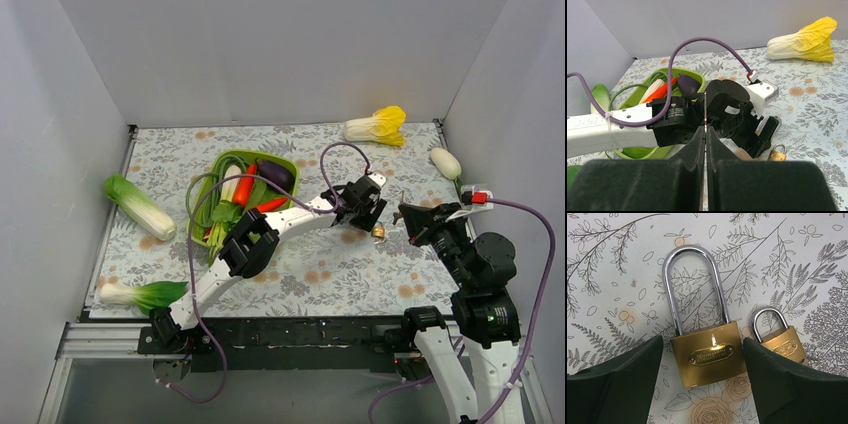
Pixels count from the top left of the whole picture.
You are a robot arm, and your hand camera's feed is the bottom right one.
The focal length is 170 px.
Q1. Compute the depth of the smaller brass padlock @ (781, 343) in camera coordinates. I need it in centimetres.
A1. 14.7

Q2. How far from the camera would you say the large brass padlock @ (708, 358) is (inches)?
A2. 5.4

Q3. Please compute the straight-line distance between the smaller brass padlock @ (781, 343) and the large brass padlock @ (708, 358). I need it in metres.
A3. 0.064

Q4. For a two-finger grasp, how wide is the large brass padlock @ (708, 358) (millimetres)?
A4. 47

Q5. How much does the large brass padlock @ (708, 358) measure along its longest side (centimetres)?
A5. 11.5

